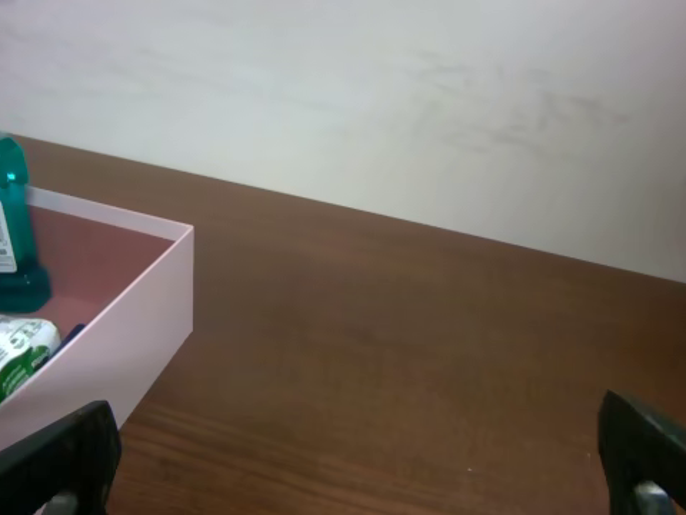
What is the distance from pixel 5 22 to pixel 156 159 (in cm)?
24.3

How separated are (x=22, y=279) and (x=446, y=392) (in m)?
0.32

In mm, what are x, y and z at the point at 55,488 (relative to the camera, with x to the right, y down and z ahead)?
(-47, 38, 75)

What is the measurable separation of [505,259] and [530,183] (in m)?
0.10

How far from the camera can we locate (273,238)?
51.6 centimetres

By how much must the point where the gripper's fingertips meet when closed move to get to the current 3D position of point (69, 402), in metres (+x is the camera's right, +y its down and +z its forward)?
(-0.128, 0.034, 0.121)

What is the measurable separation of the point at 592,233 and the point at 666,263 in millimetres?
106

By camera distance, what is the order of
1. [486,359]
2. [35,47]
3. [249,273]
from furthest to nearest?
1. [35,47]
2. [249,273]
3. [486,359]

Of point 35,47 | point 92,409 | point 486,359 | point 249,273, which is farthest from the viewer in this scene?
point 35,47

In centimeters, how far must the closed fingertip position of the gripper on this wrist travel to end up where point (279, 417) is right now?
22.6

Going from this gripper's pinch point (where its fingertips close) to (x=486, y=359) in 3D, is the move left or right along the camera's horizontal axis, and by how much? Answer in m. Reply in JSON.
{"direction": "right", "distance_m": 0.124}

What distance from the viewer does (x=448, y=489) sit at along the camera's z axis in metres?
0.28

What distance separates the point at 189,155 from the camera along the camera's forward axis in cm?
62.7

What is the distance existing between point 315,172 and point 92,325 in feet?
1.40

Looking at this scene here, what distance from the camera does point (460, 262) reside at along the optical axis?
547 millimetres

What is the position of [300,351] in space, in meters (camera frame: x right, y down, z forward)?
(-0.033, 0.074, 0.365)

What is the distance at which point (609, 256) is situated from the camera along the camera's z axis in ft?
1.99

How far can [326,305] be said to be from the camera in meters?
0.42

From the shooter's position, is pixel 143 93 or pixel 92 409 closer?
pixel 92 409

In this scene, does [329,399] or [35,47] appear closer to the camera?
[329,399]

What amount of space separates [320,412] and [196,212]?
31.4 centimetres

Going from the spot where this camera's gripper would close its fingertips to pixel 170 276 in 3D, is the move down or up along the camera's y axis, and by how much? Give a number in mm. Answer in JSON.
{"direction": "up", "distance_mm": 22}

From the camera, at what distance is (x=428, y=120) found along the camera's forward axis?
56.1 centimetres

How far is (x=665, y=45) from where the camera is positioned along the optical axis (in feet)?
1.60

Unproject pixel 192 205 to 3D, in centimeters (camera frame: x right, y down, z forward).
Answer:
(-18.0, -6.2, 55.1)

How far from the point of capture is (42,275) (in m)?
0.35

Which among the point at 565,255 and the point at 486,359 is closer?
the point at 486,359
